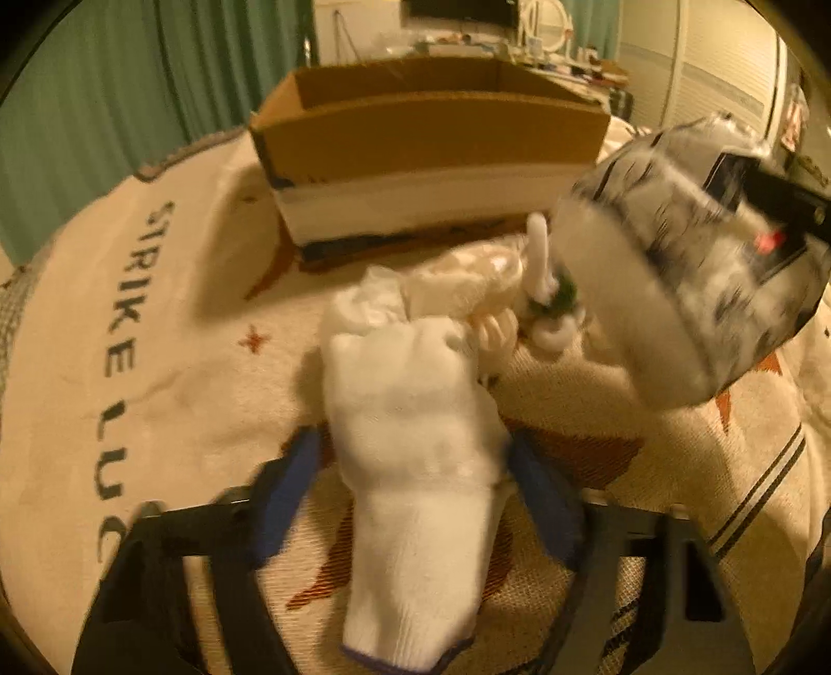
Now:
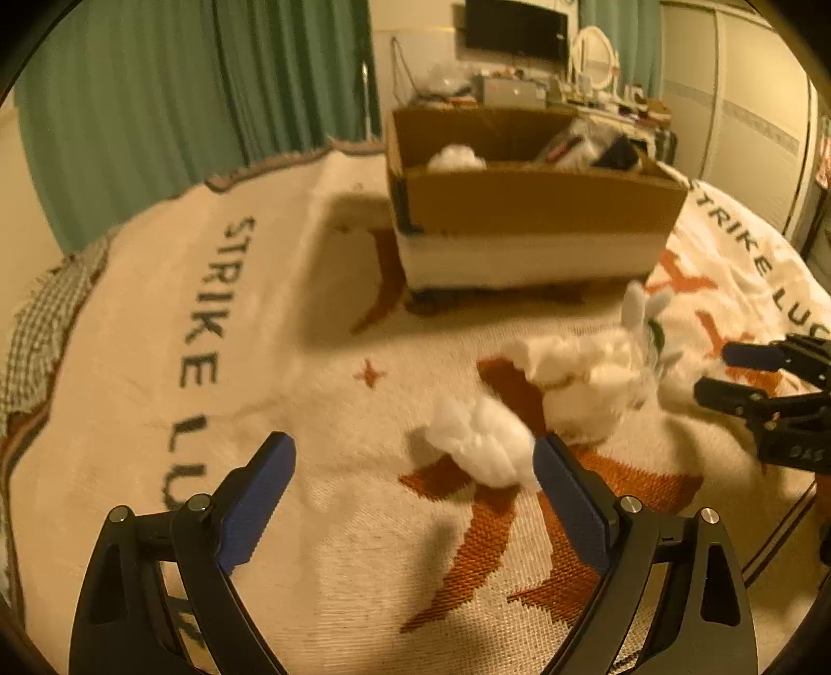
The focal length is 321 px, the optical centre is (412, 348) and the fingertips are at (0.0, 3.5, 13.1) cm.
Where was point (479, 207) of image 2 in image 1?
[346, 148]
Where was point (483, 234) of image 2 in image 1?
[357, 177]
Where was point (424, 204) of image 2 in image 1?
[286, 153]
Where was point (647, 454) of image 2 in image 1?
[567, 414]
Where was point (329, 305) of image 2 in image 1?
[226, 275]
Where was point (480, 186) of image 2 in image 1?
[342, 126]
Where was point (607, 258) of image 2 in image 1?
[516, 193]
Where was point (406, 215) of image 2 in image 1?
[270, 168]
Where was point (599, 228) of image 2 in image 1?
[496, 158]
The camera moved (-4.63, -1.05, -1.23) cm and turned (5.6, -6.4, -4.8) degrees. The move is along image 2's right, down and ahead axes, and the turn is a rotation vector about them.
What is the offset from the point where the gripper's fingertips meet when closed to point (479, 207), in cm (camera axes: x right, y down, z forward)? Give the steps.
Same point in image 1: (346, 148)
Lens distortion: too large to triangulate
Estimated depth: about 16.0 cm
Right of the camera: about 3.7 cm
Down from the camera: about -7.7 cm
Offset = (right, down, depth) - fingertips = (3.7, -7.7, 16.0) - (0.0, 3.5, 13.1) = (3.7, -11.2, 2.9) cm
Between the fingers? no
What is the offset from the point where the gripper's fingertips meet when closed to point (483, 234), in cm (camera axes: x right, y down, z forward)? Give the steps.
Same point in image 1: (357, 177)
Lens distortion: too large to triangulate
Estimated depth: about 17.4 cm
Right of the camera: about 4.1 cm
Down from the camera: about -6.6 cm
Offset = (right, down, depth) - fingertips = (4.1, -6.6, 17.4) - (0.0, 3.5, 13.1) = (4.1, -10.1, 4.3) cm
Between the fingers? no
